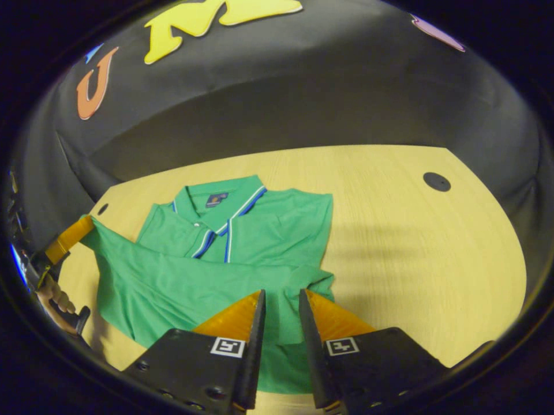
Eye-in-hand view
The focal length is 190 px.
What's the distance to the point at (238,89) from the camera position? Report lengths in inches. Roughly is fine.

It's about 10 in away.

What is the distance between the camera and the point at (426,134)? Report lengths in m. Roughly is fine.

0.27 m from the camera.

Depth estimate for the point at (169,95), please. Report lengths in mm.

It's about 256 mm away.

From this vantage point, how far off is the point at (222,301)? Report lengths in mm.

Estimated at 160 mm.

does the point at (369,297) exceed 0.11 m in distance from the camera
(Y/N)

Y

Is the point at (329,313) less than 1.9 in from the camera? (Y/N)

N

